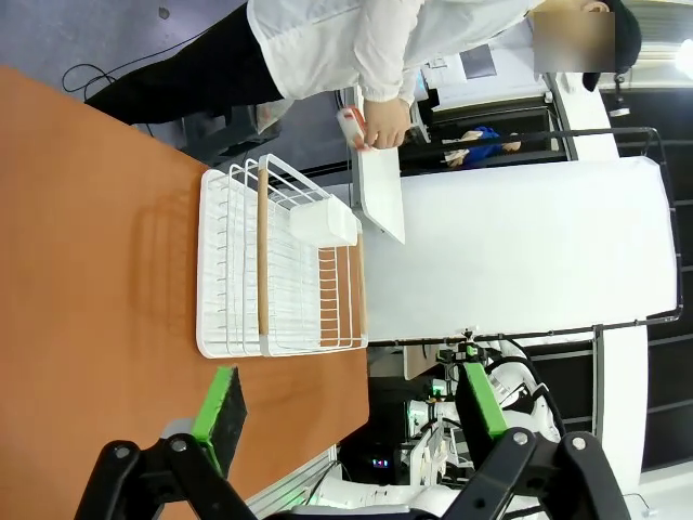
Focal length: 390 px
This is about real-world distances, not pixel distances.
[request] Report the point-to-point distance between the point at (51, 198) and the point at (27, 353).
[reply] Best guess: 17.3 cm.
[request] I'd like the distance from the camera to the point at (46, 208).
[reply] The depth is 34.6 cm.
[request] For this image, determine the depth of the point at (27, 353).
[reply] About 30.6 cm.
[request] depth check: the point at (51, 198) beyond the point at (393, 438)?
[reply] Nope
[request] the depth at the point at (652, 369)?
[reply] About 324.7 cm from the camera.
